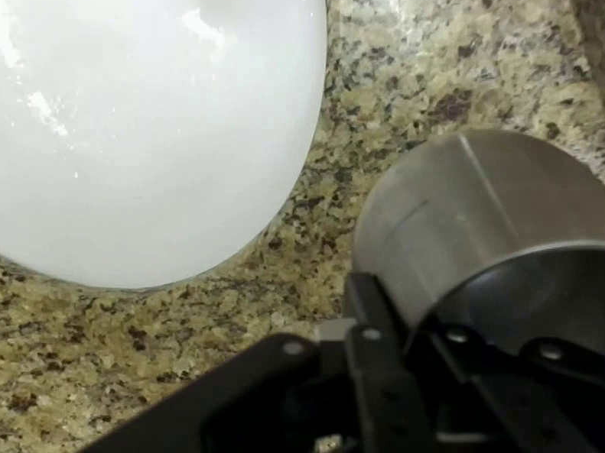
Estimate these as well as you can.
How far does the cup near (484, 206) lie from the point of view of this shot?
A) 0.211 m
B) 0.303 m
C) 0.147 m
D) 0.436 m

C) 0.147 m

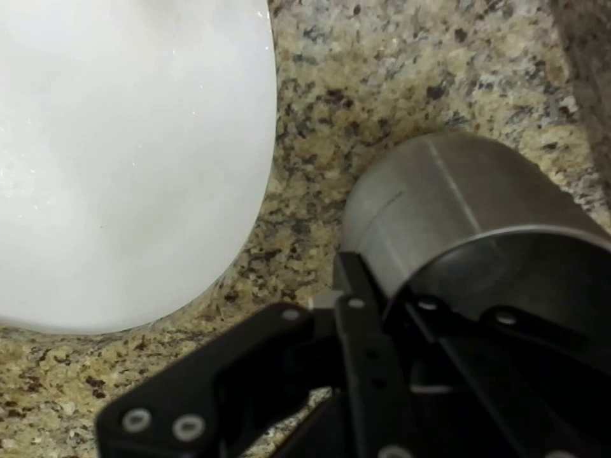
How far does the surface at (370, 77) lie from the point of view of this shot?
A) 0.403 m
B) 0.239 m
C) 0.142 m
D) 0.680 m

B) 0.239 m

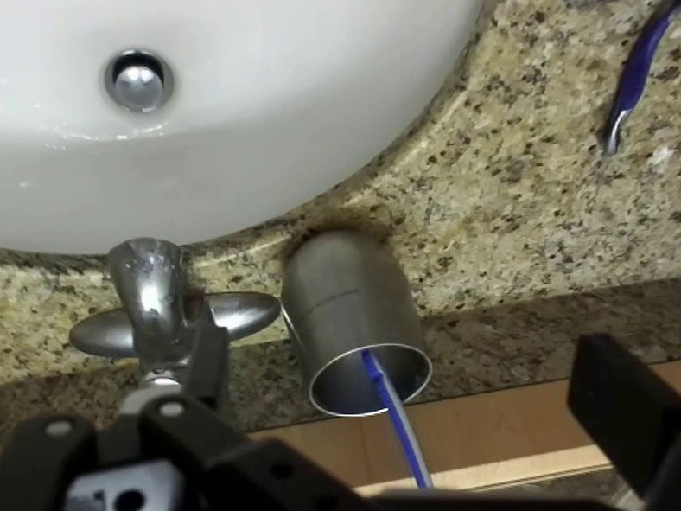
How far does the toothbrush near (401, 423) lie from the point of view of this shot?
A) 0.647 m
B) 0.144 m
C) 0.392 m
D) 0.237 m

C) 0.392 m

